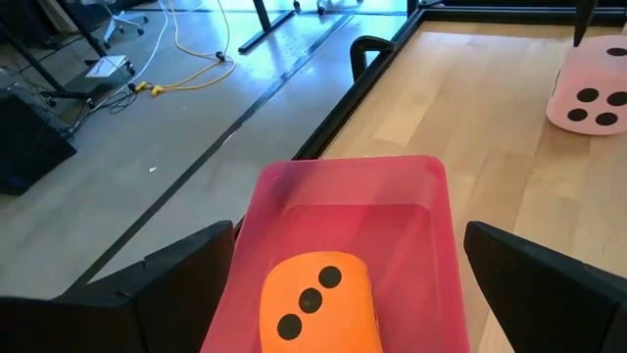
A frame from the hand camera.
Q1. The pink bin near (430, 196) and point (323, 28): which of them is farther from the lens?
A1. point (323, 28)

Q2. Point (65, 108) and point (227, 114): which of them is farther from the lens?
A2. point (65, 108)

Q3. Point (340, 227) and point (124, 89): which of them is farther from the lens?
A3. point (124, 89)

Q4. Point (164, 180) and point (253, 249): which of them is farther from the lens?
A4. point (164, 180)

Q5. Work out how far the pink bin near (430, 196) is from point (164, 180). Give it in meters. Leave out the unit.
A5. 1.64

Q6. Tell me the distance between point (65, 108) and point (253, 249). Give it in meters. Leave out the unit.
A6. 2.86

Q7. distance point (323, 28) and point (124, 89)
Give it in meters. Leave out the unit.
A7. 1.68

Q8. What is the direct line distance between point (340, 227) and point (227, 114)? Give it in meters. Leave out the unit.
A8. 1.80

